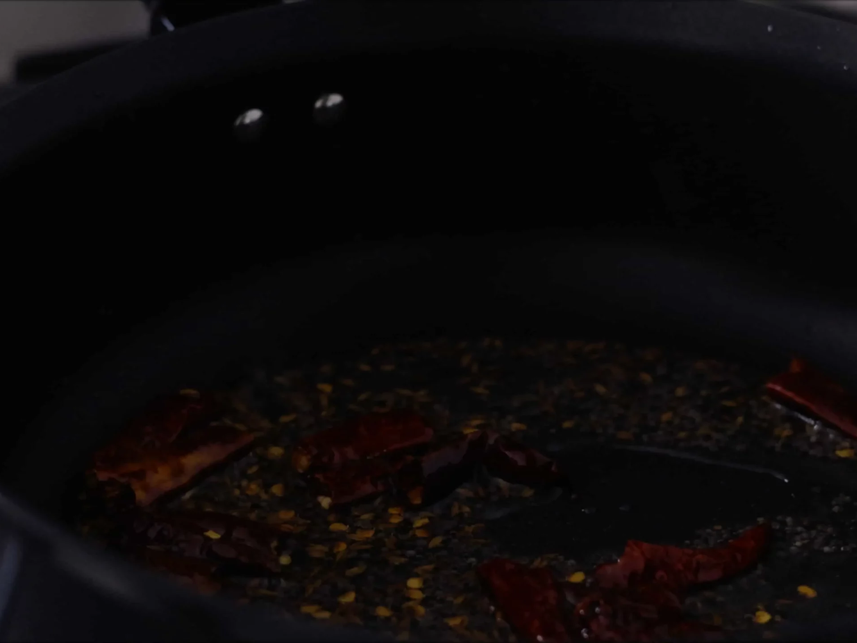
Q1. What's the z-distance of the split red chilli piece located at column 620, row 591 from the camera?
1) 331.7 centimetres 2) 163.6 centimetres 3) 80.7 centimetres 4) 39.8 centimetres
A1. 4

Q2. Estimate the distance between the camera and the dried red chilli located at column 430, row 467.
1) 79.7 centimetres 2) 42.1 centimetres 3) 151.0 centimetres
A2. 2

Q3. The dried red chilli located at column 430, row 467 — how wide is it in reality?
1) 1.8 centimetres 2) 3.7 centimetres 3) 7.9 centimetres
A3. 1

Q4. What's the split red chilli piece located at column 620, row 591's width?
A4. 2.0 centimetres.

